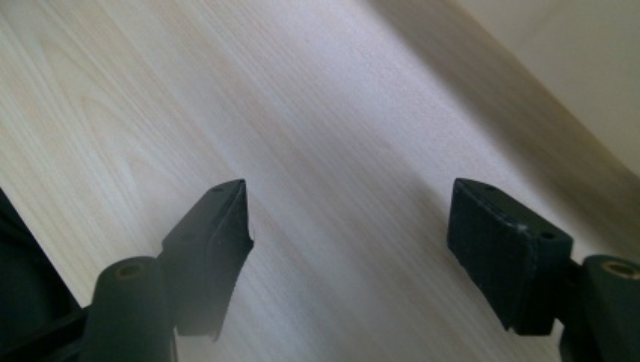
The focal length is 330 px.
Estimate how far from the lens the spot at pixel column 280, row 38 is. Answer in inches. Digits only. 5.6
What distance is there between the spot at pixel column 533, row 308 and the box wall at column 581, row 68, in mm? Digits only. 94
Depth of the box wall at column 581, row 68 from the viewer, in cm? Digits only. 11.5
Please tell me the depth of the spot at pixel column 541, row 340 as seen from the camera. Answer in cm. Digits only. 11.3
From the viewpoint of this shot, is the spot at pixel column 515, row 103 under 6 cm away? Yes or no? No
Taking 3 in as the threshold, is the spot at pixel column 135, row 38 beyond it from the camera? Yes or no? Yes
